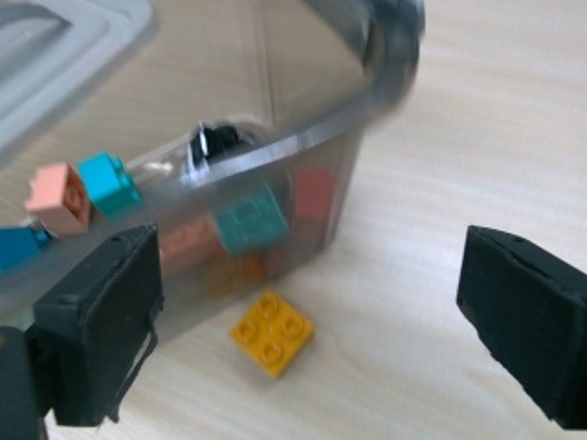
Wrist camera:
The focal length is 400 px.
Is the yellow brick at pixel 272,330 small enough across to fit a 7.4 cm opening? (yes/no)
yes

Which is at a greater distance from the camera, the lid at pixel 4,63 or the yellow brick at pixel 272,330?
That would be the lid.

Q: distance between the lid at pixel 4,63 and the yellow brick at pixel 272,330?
I'd say 33.9 cm.

